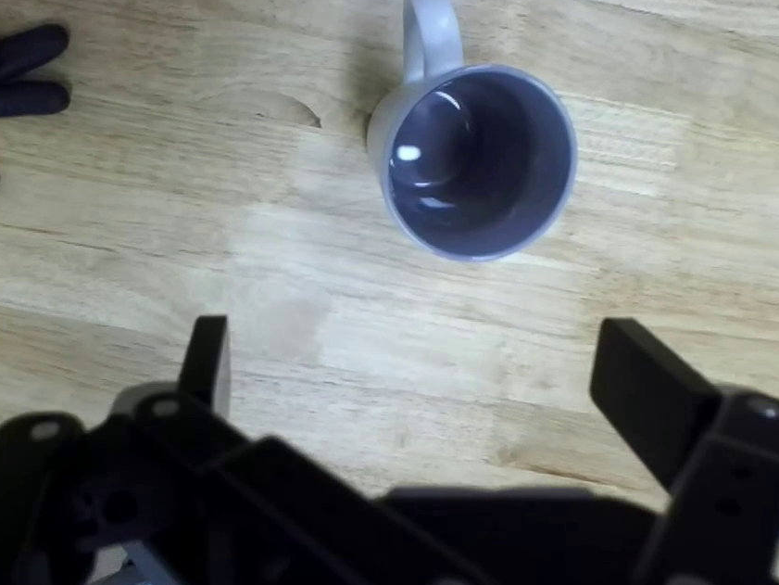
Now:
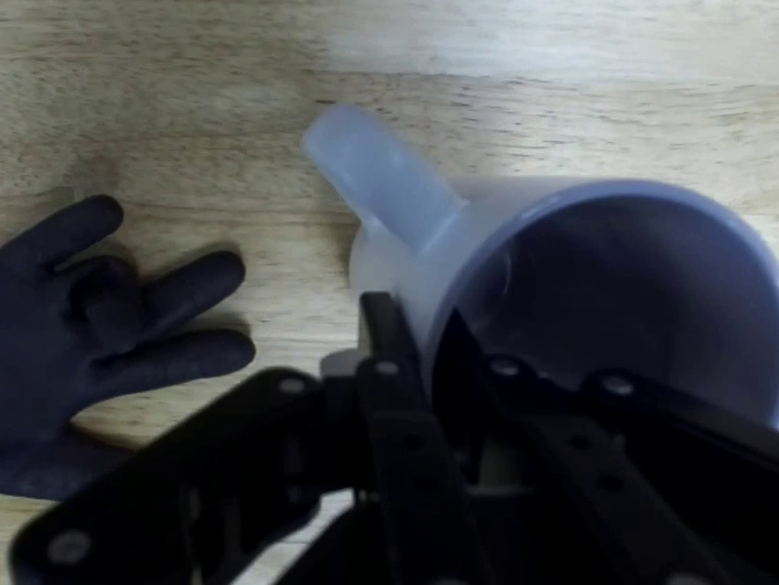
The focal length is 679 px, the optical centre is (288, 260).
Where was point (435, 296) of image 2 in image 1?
moved
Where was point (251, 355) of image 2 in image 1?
[66, 104]
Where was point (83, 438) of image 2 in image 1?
out of view
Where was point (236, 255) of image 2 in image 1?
[64, 29]
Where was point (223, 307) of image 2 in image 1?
[55, 68]
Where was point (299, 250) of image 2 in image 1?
[112, 35]
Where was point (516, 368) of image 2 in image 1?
on the gripper
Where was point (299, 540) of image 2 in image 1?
[93, 244]
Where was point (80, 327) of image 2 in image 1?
out of view
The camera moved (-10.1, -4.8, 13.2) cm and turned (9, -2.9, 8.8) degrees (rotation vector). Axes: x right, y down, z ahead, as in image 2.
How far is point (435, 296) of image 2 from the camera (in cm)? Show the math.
Same point in image 1: it moved, so can't triangulate
Estimated depth ≈ 14.1 cm
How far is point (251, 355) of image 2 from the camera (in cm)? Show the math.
Same point in image 1: (66, 104)
Lens distortion: small
Corrected for the turn = (66, 104) rotated by (-9, 2.9, -8.8) degrees = (95, 246)
Shift in x = 95 - 251 = -156 px
Pixels from centre = 95 - 288 = -193 px
Depth = (focal length · move right - pixels from centre · move ahead) / shift = (679 · (-10.1) - (-193) · 13.2) / (-156) = (-6857.9 - (-2547.6)) / (-156) = -4310.3 / (-156) = 27.6 cm
